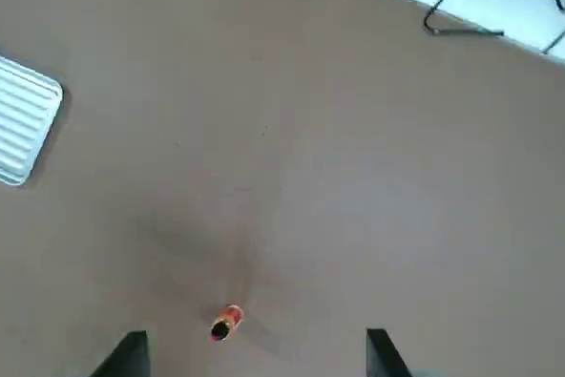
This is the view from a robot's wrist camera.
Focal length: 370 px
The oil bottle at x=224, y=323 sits 52.0cm from the camera.
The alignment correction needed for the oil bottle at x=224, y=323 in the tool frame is 7.2cm to the left and 15.7cm down.
